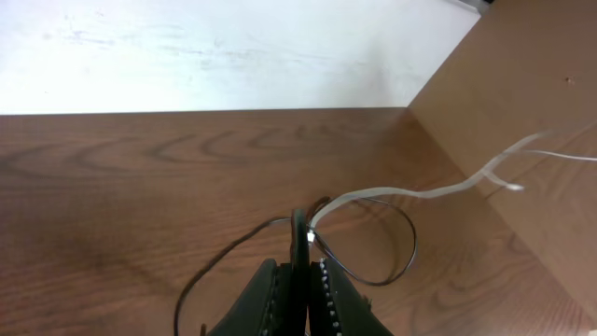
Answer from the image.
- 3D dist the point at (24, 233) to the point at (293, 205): 0.398 m
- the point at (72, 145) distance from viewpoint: 0.477 m
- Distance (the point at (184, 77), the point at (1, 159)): 0.293 m
